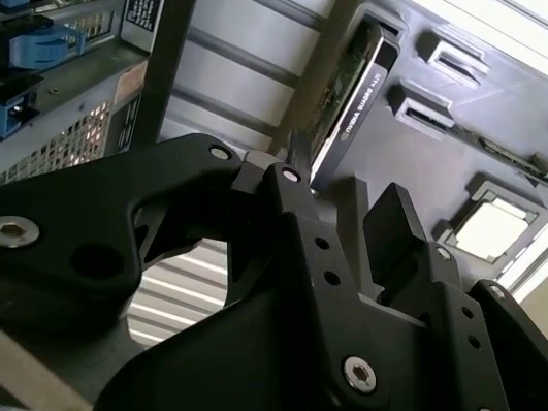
**For someone facing the lens head-on, which arm, right or left, would have to reach across their body to touch the square silver processor chip at (496, 222)?**
Right.

**Which way should the camera pan to push the square silver processor chip at (496, 222) further from the centre of the view, left or right?**
Left.

